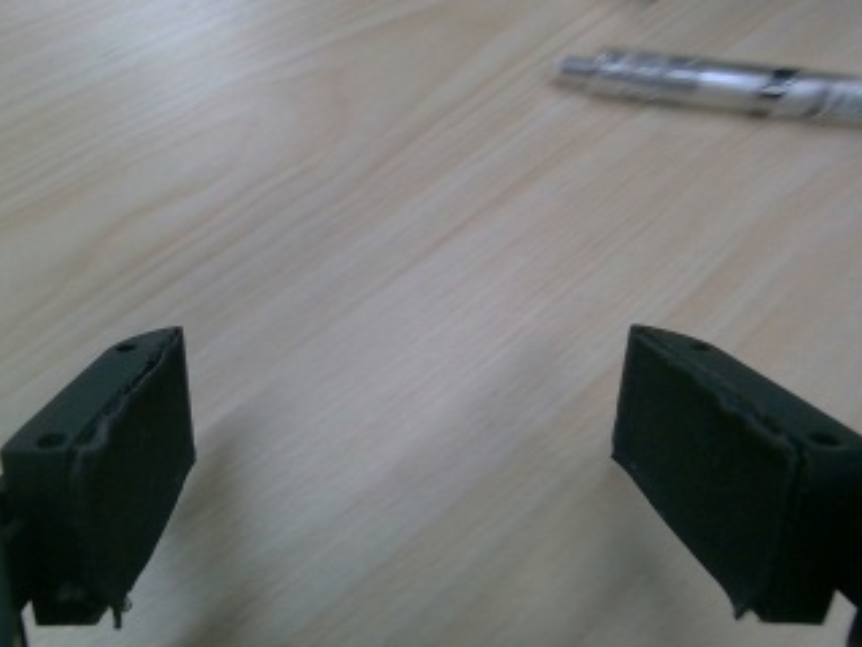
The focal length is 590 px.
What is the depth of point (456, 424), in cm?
11.9
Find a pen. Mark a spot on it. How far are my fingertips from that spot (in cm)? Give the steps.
Where the fingertips would meet: pixel (397, 362), depth ≈ 11.4 cm
Pen: pixel (793, 93), depth ≈ 15.5 cm
Ahead = object depth − fingertip depth = 15.5 − 11.4 = 4.1 cm
Right of the fingertips ≈ 11.0 cm
Down from the fingertips ≈ -6.9 cm
Total distance = √(ahead² + right² + down²) = √(4.1² + 11.0² + (-6.9)²) = 13.6 cm
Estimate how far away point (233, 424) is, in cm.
11.9
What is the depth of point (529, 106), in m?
0.161
